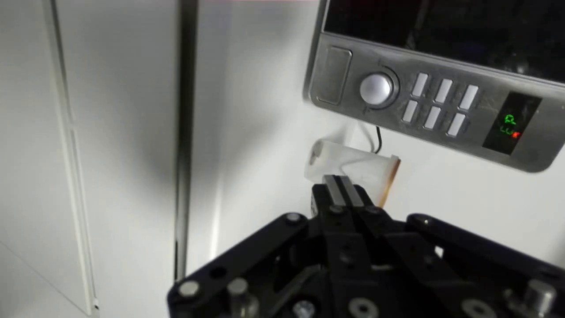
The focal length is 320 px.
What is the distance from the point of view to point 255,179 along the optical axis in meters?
0.352

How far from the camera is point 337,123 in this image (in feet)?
1.908

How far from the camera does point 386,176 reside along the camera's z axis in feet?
1.457

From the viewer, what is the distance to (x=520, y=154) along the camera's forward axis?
284 mm

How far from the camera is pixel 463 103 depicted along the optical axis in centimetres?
28.9

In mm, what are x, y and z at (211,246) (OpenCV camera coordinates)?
(-73, 87, 328)

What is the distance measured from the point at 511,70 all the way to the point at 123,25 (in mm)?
337

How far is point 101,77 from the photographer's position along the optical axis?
335 millimetres

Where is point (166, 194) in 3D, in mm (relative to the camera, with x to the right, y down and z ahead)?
(-126, 36, 346)

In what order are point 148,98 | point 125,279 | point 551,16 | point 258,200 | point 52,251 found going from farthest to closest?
point 52,251
point 125,279
point 258,200
point 148,98
point 551,16

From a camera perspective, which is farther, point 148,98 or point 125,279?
point 125,279

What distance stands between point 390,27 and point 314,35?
0.081m

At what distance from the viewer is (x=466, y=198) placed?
702 millimetres

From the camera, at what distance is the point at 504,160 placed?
0.954 ft

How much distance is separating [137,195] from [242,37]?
0.752ft

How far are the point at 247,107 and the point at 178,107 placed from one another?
67mm

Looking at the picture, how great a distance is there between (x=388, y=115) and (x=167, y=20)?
22.0cm

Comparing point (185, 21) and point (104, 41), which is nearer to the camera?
point (185, 21)

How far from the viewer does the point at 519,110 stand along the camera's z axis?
10.74 inches

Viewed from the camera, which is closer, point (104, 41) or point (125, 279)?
point (104, 41)

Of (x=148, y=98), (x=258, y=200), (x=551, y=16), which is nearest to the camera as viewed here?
(x=551, y=16)

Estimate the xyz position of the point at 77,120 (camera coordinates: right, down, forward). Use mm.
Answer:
(-244, -47, 382)

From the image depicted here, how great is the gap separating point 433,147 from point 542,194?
0.710 ft
